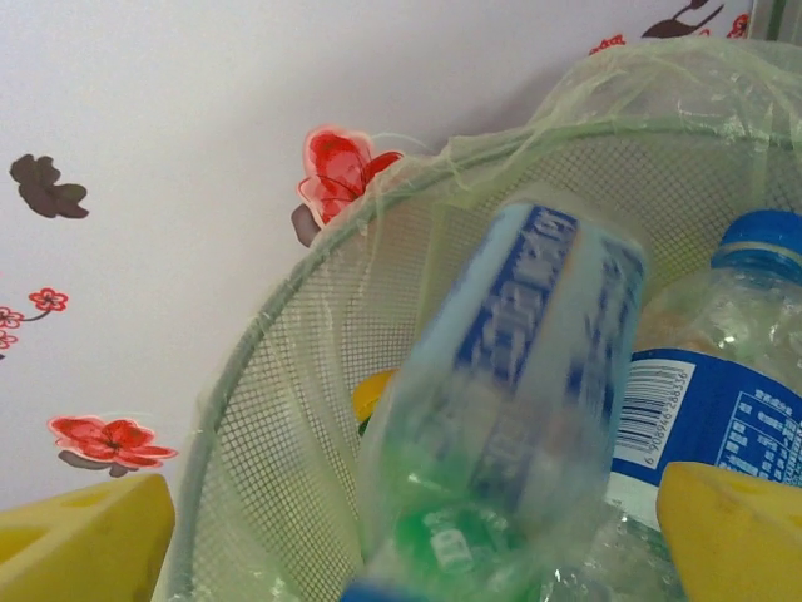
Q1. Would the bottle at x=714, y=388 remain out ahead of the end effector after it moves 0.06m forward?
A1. No

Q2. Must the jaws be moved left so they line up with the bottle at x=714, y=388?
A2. No

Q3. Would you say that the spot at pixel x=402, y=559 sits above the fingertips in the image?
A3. No

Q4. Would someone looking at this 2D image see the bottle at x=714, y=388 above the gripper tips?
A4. Yes

